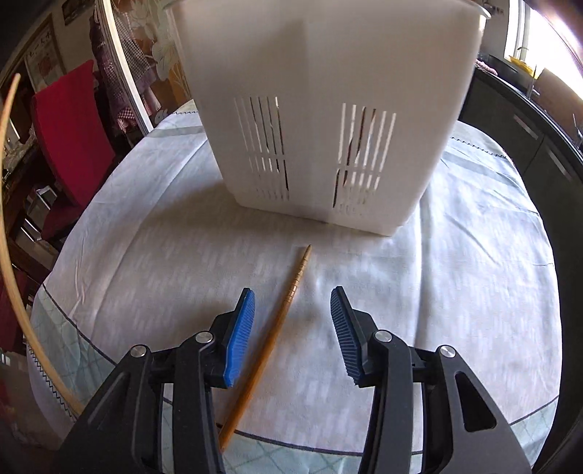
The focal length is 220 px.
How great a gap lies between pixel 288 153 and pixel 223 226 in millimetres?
83

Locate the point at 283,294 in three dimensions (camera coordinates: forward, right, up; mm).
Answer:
(138, -4, -34)

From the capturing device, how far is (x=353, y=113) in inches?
3.29

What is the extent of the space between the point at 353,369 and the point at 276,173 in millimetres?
113

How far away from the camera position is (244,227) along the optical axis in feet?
0.553

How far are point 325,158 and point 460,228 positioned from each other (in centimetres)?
13.9

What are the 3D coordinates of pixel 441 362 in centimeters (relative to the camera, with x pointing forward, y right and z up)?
(5.7, 5.4, -4.3)

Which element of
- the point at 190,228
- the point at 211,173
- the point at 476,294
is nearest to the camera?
the point at 476,294

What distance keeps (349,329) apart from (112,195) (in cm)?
29.5

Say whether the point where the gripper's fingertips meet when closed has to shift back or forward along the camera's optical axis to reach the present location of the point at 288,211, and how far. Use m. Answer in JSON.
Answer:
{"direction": "forward", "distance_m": 0.036}

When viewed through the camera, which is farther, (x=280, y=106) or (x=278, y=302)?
(x=278, y=302)

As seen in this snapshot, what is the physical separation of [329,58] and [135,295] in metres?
0.195

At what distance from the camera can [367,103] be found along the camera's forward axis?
0.077 meters

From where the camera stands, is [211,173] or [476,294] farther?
[211,173]

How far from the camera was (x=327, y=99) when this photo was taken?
82 millimetres

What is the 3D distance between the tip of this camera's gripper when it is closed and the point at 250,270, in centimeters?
3.8

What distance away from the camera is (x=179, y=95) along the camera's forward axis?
0.895 metres

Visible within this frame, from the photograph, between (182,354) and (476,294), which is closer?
(182,354)

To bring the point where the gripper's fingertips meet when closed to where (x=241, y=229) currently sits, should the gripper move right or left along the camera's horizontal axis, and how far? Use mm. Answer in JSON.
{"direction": "left", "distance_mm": 38}

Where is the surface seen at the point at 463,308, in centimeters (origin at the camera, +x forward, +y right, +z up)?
(11.9, 12.3, -4.8)

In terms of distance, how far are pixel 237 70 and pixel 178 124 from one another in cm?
27.7

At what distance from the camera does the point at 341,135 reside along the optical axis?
3.79 inches

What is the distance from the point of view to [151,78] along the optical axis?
65.9cm

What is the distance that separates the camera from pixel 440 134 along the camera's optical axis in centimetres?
7.5

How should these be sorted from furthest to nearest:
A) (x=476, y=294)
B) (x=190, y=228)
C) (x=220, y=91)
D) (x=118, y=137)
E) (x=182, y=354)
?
(x=118, y=137)
(x=190, y=228)
(x=476, y=294)
(x=220, y=91)
(x=182, y=354)

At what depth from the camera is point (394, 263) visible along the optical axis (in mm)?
143

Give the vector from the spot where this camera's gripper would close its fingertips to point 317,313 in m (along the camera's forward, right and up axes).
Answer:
(0.002, 0.016, -0.007)
